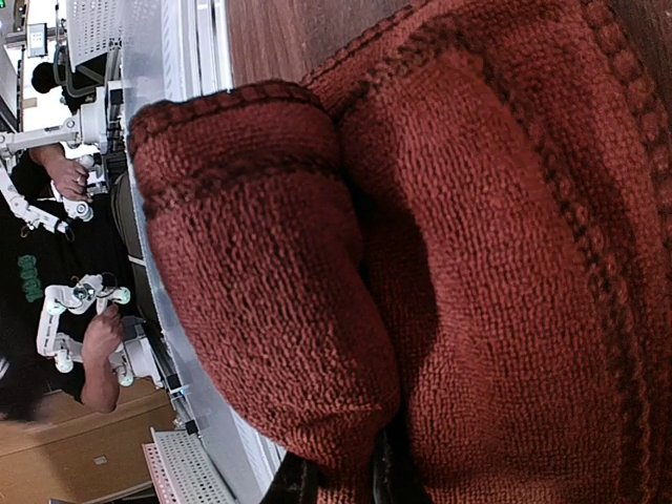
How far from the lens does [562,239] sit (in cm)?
5.2

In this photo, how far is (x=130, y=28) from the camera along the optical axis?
1.268 feet

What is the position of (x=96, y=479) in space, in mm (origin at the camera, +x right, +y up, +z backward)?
(-1746, -1634, -1746)

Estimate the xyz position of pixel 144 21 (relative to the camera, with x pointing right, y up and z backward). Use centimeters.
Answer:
(-21.7, 25.2, -29.5)

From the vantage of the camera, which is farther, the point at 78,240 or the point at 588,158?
the point at 78,240

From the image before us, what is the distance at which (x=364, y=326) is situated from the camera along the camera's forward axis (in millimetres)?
69

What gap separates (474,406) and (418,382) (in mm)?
14

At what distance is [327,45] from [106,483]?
2.953 meters

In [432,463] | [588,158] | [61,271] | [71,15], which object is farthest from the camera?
[61,271]

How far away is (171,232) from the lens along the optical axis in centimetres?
6.2

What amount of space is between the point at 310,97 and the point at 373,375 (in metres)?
0.060

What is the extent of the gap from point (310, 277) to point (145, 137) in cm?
4.2

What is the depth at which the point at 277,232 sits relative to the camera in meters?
0.062

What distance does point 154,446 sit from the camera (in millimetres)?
639

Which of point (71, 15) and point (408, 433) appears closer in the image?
point (408, 433)

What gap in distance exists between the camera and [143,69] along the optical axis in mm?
316

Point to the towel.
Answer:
(263, 284)

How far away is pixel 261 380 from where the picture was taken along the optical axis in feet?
0.215
